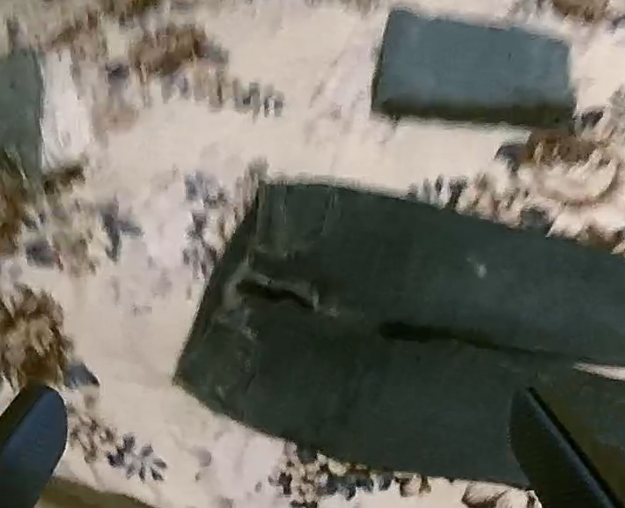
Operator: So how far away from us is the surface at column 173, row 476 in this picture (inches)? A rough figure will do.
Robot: 25 in
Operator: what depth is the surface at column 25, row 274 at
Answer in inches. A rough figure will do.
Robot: 30 in
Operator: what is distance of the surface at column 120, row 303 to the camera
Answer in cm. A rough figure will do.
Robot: 72 cm
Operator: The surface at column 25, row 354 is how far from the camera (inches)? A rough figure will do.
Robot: 28 in
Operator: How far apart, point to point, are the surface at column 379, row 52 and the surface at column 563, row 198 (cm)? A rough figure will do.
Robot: 39 cm
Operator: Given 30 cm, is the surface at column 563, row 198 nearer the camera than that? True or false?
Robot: False
